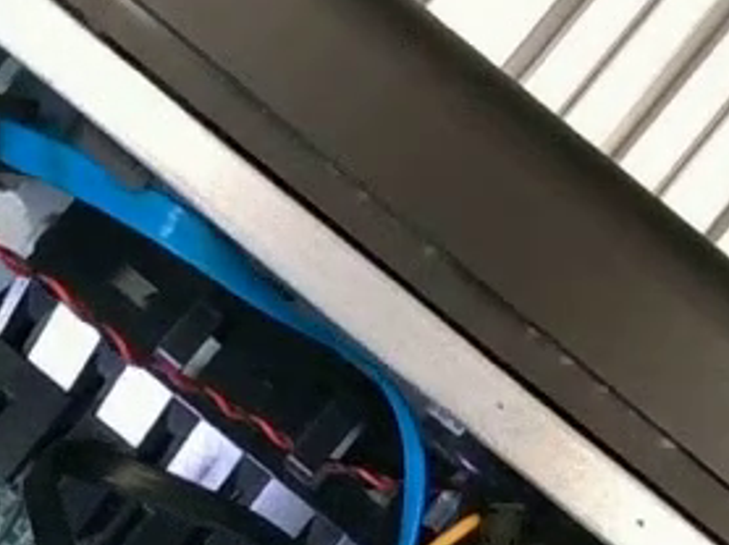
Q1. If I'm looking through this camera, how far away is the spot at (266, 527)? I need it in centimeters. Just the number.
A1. 19.6

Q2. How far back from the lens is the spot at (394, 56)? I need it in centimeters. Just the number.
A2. 16.4

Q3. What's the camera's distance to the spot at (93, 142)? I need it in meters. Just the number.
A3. 0.175

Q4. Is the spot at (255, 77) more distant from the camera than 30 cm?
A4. No

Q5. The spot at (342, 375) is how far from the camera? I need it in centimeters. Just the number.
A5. 22.5

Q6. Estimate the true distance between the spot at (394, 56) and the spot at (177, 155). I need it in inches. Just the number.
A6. 1.4

